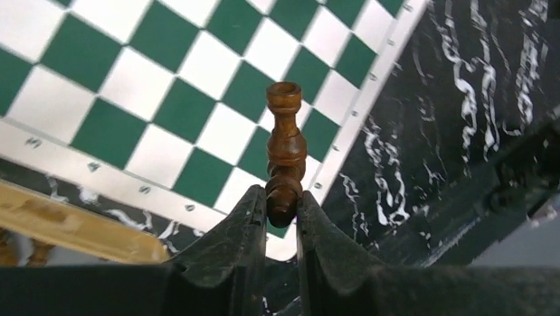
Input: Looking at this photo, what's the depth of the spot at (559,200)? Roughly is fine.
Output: The camera is 57 cm from the spot at (559,200).
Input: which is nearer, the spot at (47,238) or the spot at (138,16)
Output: The closer one is the spot at (47,238).
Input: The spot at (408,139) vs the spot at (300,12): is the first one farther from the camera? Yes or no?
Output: yes
